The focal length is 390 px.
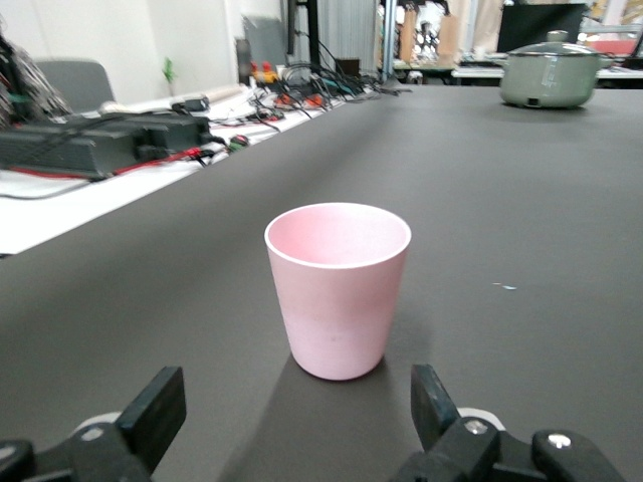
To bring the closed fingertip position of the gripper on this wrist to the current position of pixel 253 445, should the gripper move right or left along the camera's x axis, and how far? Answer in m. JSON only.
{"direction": "left", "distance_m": 0.024}

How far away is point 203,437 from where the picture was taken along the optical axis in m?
0.189

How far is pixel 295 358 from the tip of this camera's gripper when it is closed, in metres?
0.068

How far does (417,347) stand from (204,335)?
13.8cm

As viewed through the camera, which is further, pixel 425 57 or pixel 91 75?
pixel 425 57

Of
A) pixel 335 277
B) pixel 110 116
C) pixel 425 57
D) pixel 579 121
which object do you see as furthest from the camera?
pixel 425 57

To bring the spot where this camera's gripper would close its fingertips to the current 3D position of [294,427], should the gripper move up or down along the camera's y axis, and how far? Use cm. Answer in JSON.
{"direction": "down", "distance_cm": 2.9}

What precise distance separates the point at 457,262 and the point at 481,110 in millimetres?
871

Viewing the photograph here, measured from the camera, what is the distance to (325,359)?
211 mm

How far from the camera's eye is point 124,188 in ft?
1.782

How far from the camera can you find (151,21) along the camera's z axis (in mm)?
2579

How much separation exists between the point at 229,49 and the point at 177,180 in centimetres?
232.9

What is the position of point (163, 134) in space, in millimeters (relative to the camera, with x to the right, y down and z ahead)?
(-266, -183, 638)

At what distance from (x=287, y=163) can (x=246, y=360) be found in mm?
435

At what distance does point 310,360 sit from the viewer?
0.217 metres

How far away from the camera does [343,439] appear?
7.38 inches

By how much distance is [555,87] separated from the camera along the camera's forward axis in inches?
40.36

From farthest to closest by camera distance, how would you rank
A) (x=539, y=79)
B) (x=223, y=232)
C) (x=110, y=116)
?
(x=539, y=79) → (x=110, y=116) → (x=223, y=232)

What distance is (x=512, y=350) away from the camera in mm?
238

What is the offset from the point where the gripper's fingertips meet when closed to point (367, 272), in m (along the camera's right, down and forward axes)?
(0.029, -0.050, 0.012)

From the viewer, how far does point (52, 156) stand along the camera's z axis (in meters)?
0.578

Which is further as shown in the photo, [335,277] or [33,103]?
[33,103]

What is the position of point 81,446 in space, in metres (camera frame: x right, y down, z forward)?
(-0.063, 0.052, 0.100)

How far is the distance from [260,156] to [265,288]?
409 millimetres

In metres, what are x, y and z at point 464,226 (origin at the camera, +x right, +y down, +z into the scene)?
(0.144, -0.019, 0.402)

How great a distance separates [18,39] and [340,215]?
2423 millimetres

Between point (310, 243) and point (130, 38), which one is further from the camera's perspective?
point (130, 38)
